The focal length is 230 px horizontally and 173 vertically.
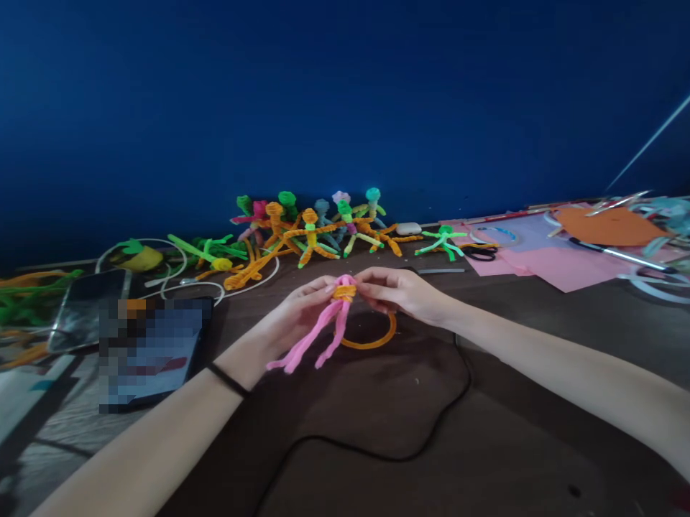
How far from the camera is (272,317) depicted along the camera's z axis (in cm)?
24.0

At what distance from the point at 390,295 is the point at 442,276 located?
0.181 metres

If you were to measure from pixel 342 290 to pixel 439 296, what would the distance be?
0.329 feet

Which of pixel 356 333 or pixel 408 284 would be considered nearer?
pixel 408 284

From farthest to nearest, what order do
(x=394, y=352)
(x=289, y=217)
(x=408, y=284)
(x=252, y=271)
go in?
(x=289, y=217)
(x=252, y=271)
(x=394, y=352)
(x=408, y=284)

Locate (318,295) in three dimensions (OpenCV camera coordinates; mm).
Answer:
(-26, 51, 237)

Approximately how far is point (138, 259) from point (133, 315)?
0.466 feet

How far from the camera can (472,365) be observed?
242mm

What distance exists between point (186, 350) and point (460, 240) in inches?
19.29

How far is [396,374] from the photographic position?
0.806 feet

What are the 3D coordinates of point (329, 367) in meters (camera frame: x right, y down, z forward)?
(-0.016, 0.166, 0.263)

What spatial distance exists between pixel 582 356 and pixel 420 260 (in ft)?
0.844

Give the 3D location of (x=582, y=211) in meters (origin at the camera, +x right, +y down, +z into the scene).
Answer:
(0.499, -0.132, 0.445)

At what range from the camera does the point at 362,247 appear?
0.447m

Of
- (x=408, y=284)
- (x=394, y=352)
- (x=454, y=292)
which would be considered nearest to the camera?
(x=408, y=284)

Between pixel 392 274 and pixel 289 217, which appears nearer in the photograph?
pixel 392 274

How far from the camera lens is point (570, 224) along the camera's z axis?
0.424 meters

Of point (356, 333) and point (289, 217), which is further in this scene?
point (289, 217)

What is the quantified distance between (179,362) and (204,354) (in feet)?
0.081

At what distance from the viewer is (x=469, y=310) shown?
21.8 centimetres

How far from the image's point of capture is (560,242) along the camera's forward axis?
1.330 ft

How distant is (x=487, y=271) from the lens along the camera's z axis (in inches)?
14.35

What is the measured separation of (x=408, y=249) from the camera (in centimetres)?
43.7
